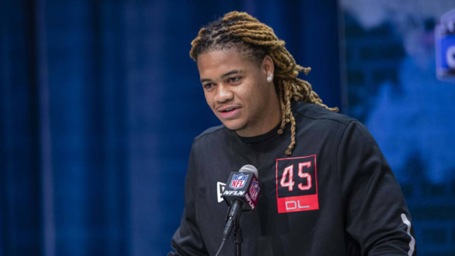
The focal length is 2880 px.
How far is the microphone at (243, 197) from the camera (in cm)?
637.7
